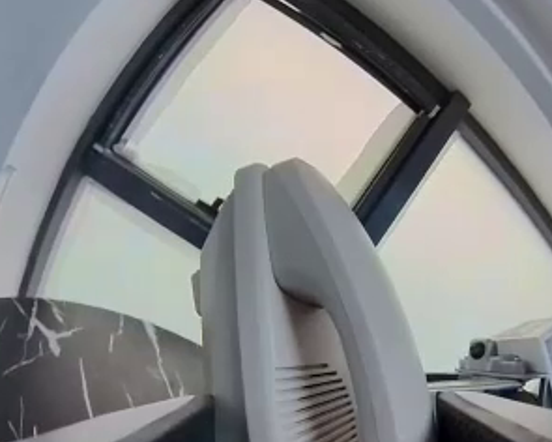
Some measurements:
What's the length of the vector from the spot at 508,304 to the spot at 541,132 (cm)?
Roughly 83.9 centimeters.
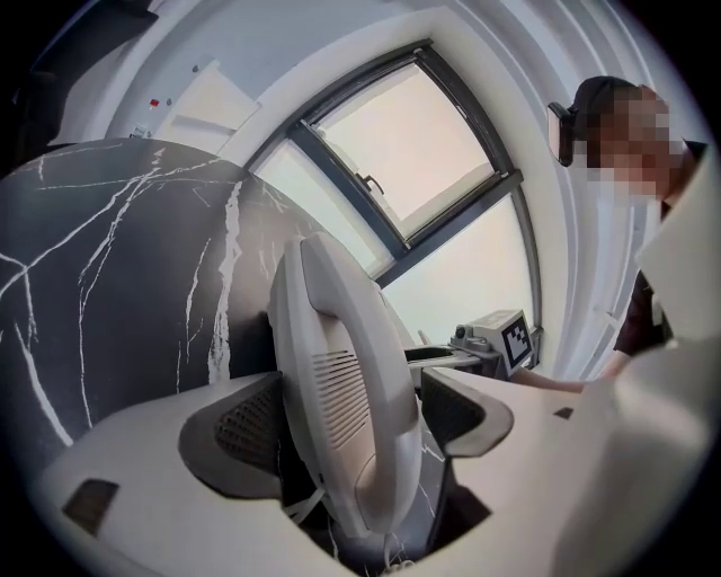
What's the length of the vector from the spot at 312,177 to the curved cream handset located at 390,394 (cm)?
Roughly 97.1 centimeters.
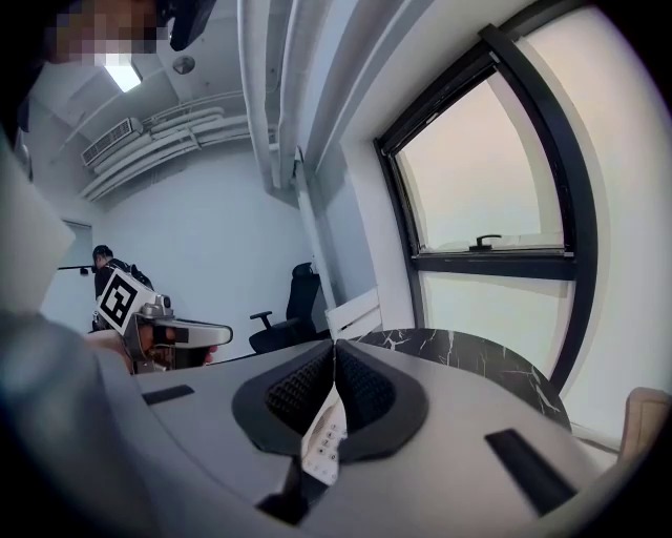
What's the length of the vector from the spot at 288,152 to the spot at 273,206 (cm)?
Roughly 80.8 centimeters.
